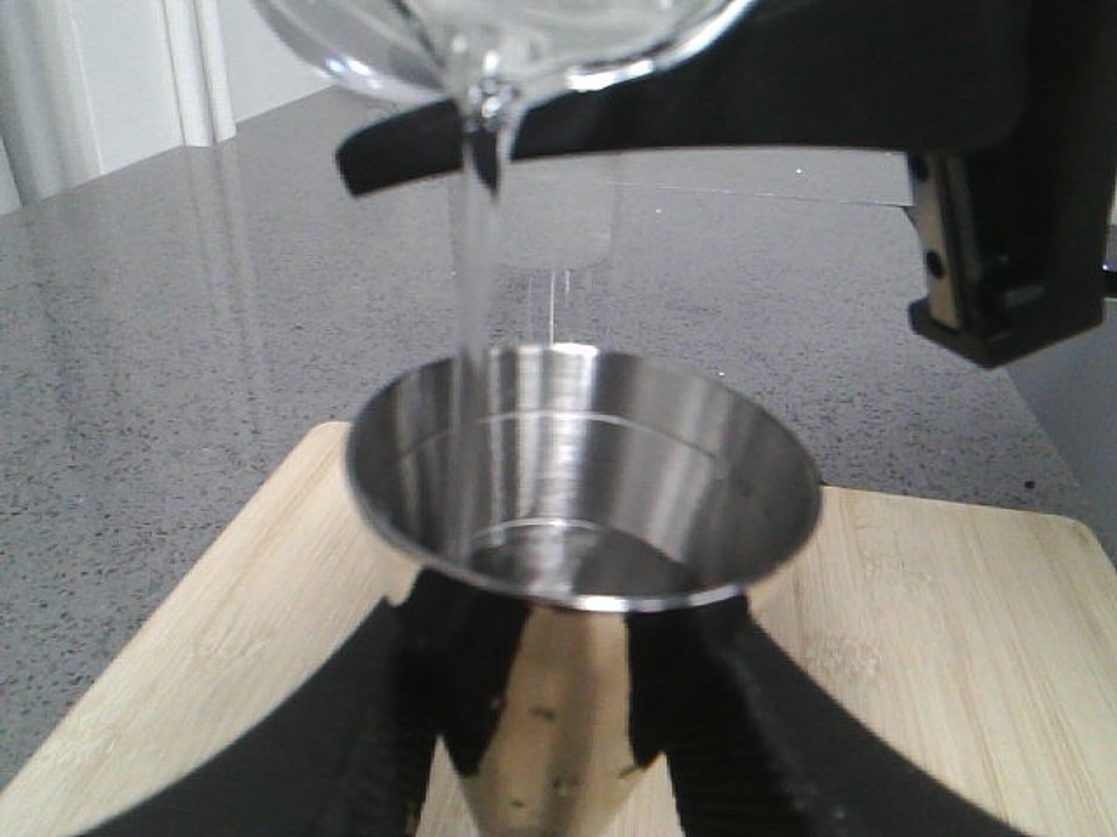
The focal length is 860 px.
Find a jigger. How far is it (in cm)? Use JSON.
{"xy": [641, 492], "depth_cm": 10.6}
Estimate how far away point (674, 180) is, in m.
0.75
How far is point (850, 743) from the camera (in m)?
0.07
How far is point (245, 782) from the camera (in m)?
0.07
